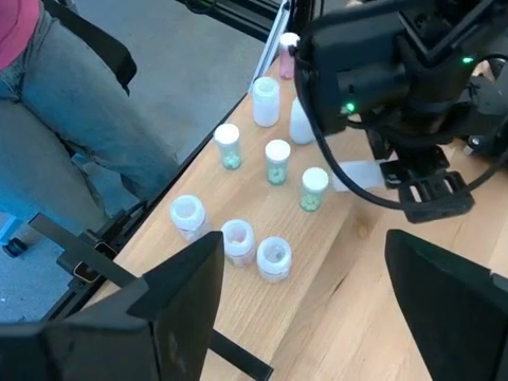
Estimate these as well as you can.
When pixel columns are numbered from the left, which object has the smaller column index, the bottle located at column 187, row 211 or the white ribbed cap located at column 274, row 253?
the bottle
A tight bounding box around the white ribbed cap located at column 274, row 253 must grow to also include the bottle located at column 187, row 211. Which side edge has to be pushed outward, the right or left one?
left
